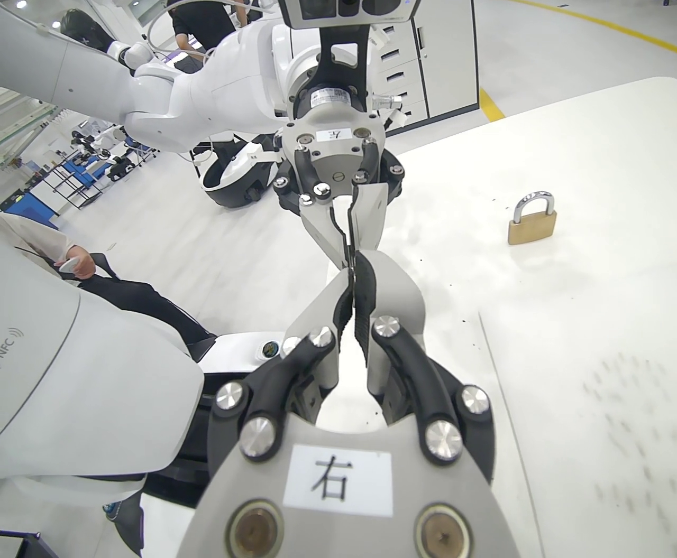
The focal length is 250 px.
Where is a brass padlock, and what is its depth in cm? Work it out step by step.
Position in the image: (532, 223)
Edges: (509, 221), (556, 212)
Size in the image = sqrt((556 - 509)^2 + (221 - 212)^2) = 48 px
Real size ≈ 4.5 cm
Distance from the camera = focal length * real size / size in the image = 250 * 4.5 / 48 = 23.4 cm
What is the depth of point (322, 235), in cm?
14.4
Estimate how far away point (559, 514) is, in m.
0.143
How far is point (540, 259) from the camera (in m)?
0.256
